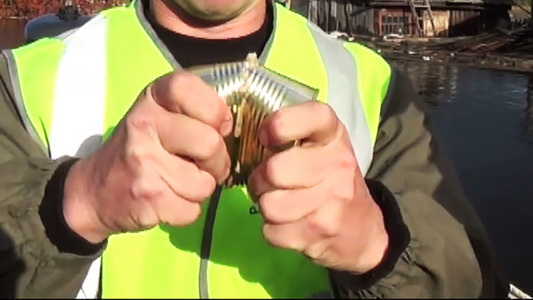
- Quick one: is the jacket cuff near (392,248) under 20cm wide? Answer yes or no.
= Yes.
